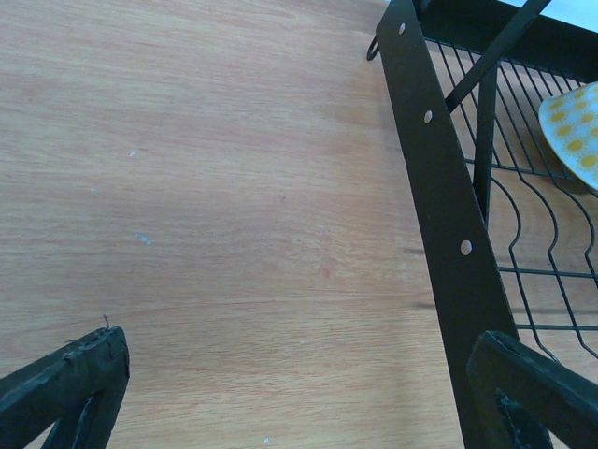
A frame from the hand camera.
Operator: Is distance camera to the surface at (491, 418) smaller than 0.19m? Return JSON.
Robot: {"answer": true}
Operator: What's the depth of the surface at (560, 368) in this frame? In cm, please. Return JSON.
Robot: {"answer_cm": 7.0}
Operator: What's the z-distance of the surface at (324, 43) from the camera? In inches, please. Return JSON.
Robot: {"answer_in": 13.4}
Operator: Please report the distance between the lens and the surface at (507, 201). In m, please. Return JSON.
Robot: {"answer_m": 0.296}
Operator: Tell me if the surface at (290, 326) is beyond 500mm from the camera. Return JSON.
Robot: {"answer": false}
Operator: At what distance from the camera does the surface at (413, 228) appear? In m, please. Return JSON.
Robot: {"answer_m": 0.265}
